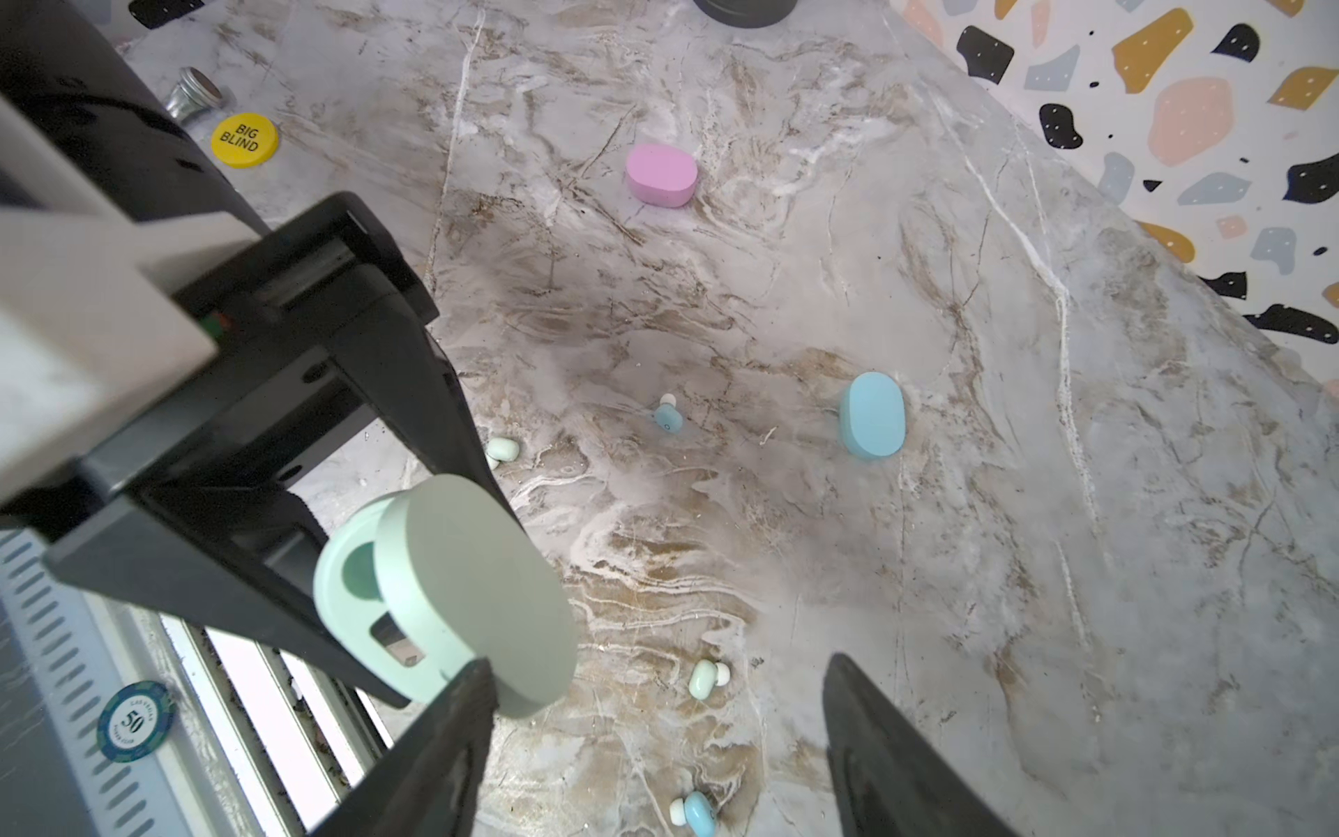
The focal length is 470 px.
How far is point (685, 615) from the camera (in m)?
0.316
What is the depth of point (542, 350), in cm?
36.2
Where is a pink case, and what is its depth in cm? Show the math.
Location: (662, 169)
Endpoints: (626, 169), (696, 181)
Apparent size = √((696 − 626)² + (181 − 169)²) = 71 px
Actual size ≈ 5.8 cm
Depth = focal length × actual size / apparent size = 470 × 5.8 / 71 = 38.4 cm
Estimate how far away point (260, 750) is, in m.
0.287
